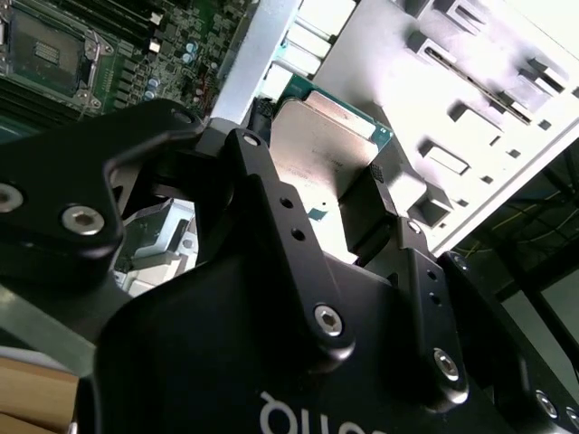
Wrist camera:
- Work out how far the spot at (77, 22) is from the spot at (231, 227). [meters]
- ~0.306 meters
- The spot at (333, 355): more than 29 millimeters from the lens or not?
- yes
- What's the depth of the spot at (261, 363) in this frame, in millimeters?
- ~63 millimeters
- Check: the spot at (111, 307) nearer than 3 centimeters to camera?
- no
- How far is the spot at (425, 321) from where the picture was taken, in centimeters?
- ~8.3 centimeters
